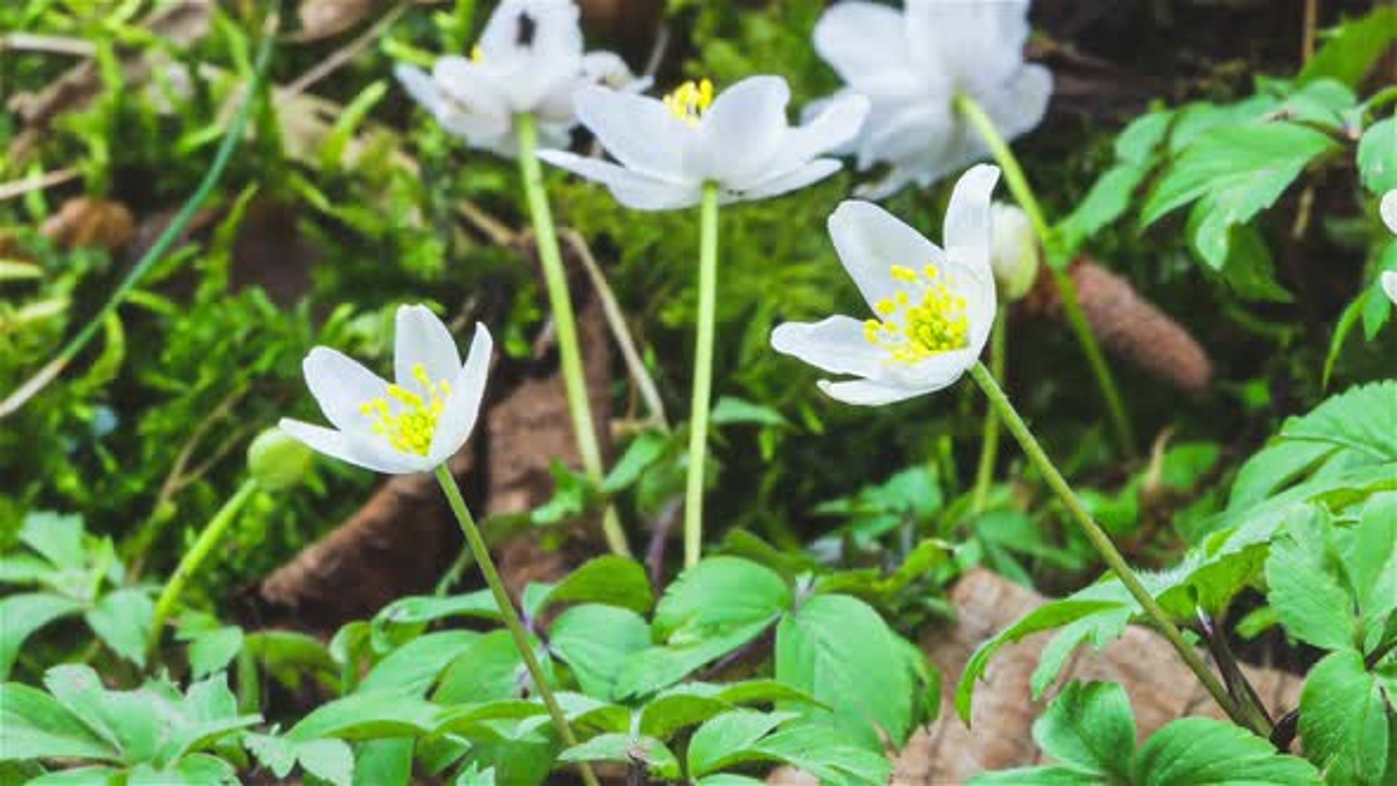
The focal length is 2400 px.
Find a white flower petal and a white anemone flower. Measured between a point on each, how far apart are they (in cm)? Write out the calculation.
White flower petal: pixel (628, 183), depth ≈ 29.9 cm
White anemone flower: pixel (706, 143), depth ≈ 29.5 cm
Offset in the image plane ≈ 1.1 cm
Depth offset = 29.9 - 29.5 = 0.4 cm
Total distance = √(offset in the image plane² + depth offset²) = √(1.1² + 0.4²) = 1.2 cm
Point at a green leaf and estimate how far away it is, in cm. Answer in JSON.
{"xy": [1234, 178], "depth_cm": 28.9}
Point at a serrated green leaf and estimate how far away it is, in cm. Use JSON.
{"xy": [846, 668], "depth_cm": 26.2}
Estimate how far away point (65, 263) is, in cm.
38.8
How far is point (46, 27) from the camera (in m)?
0.427
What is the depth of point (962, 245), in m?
0.243
